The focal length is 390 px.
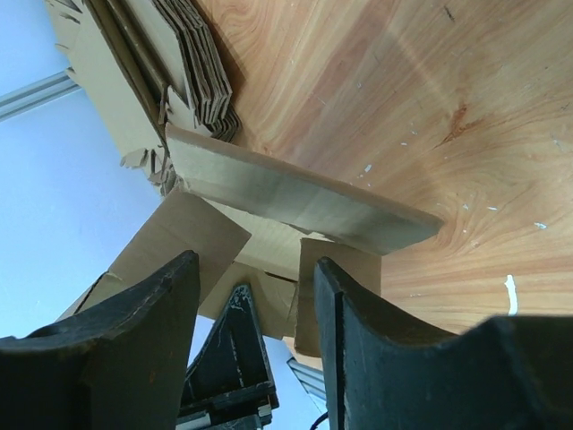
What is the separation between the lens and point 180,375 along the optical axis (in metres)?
0.116

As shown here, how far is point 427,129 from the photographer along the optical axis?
0.625 ft

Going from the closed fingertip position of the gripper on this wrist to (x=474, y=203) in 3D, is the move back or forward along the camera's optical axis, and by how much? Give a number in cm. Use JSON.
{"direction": "forward", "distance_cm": 4.3}

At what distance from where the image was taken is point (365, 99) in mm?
213

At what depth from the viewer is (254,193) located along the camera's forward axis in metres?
0.136

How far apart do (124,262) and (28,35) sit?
2.268 feet

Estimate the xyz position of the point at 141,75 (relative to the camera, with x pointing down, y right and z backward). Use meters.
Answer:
(-0.145, -0.151, -0.391)

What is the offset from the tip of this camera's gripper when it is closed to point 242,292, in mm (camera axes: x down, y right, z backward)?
(47, -25, -168)

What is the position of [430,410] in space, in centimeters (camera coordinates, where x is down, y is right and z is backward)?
(2.3, 1.7, -4.5)

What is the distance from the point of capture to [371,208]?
0.123m

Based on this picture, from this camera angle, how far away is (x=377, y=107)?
0.208m

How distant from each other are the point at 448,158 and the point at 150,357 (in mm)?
162

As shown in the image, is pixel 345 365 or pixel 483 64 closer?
pixel 345 365

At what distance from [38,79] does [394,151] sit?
79.5 centimetres

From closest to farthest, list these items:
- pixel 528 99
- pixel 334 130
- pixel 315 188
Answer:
1. pixel 315 188
2. pixel 528 99
3. pixel 334 130

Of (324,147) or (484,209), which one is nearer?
(484,209)

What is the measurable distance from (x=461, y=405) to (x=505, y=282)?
0.630 feet

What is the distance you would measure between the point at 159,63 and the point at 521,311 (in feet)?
1.193

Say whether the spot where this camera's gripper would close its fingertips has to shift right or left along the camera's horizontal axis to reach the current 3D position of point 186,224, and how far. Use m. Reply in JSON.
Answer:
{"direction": "left", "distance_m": 0.030}

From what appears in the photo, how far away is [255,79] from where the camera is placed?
29.3 centimetres

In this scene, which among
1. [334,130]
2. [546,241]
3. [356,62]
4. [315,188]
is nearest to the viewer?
[315,188]

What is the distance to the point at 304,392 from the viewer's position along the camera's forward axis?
0.785 metres

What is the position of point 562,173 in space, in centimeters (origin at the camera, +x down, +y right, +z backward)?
(-1.6, 10.6, -15.1)

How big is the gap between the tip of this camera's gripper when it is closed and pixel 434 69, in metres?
0.113

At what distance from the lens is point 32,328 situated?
0.665 metres

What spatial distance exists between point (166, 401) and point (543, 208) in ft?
0.533

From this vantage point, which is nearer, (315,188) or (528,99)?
(315,188)
